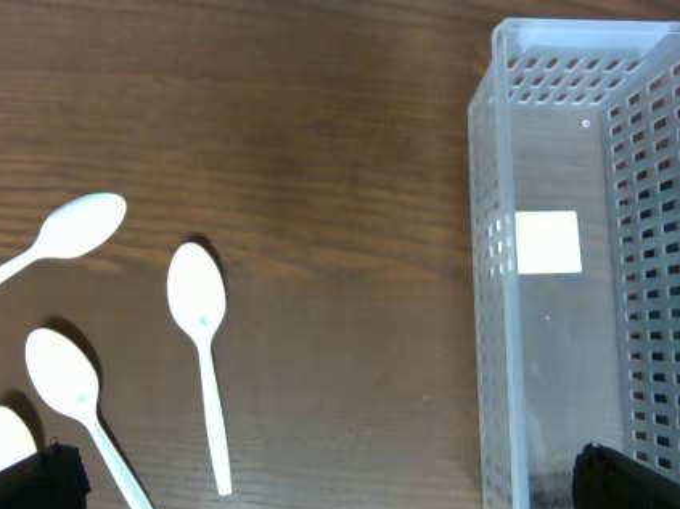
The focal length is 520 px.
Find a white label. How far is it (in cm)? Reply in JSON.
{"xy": [547, 227], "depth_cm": 37.7}
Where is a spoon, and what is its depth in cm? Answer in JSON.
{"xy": [82, 223], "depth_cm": 35.8}
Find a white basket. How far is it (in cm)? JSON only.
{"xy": [611, 366], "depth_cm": 36.8}
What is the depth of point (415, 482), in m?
0.355
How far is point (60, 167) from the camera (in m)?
0.364
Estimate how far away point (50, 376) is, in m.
0.339
